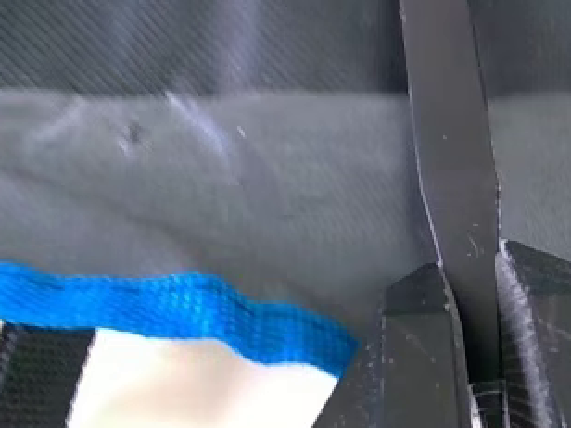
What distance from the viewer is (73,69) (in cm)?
12.5

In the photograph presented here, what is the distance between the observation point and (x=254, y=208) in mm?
112

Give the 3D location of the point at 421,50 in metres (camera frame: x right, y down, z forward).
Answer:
(0.020, -0.024, 0.108)

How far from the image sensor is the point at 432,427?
2.37 inches

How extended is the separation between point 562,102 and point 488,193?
0.04 meters

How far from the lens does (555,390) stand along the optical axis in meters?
0.06

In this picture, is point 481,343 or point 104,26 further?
point 104,26

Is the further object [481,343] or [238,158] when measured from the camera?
[238,158]

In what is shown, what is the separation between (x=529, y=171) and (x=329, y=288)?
41mm

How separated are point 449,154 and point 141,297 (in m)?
0.05

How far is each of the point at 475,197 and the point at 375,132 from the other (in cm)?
2.7

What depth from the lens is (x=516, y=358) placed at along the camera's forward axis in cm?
7.3

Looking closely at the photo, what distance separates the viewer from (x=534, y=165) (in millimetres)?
119

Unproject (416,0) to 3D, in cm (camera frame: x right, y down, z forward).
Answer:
(2.0, -3.3, 11.2)

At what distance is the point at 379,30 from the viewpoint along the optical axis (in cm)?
12.9

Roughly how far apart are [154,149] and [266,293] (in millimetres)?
31

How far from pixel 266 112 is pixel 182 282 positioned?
3.4 cm

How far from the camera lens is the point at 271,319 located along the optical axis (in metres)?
0.10

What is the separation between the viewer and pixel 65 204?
0.11m

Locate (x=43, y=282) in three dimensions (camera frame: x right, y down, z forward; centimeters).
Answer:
(-3.2, 0.9, 10.6)
